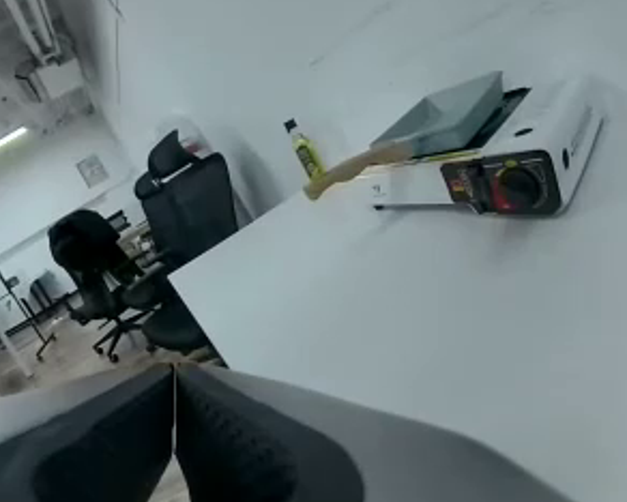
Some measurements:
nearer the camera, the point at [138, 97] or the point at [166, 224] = The point at [166, 224]
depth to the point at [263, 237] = 0.80 metres
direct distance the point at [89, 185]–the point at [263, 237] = 4.50 metres
